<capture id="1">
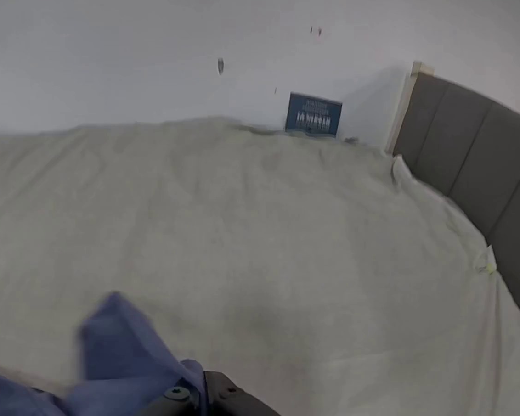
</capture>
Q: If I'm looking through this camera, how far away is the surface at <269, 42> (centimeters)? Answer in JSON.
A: {"estimate_cm": 71.7}
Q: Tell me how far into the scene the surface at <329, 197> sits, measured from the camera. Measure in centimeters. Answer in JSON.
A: {"estimate_cm": 45.0}
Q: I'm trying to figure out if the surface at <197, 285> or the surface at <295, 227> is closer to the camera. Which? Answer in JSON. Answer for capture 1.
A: {"estimate": "surface at <197, 285>"}
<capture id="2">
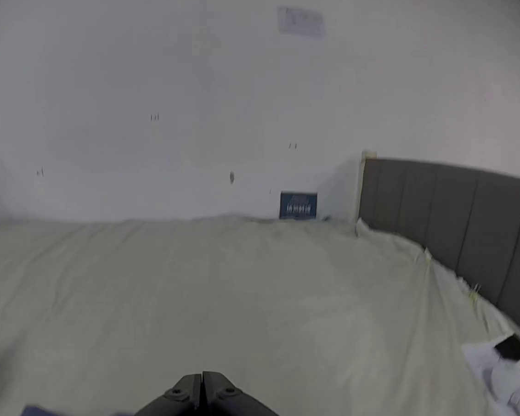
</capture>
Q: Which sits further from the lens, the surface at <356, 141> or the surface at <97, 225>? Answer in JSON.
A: {"estimate": "surface at <356, 141>"}
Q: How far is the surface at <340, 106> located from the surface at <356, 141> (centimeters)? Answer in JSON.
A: {"estimate_cm": 18.6}
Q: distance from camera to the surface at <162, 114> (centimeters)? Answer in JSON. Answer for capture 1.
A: {"estimate_cm": 80.3}
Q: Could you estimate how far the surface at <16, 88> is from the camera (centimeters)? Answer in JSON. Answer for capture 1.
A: {"estimate_cm": 63.8}
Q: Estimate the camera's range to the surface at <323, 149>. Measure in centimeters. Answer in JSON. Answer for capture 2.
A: {"estimate_cm": 120.8}
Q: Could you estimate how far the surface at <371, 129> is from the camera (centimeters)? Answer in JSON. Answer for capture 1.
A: {"estimate_cm": 87.8}
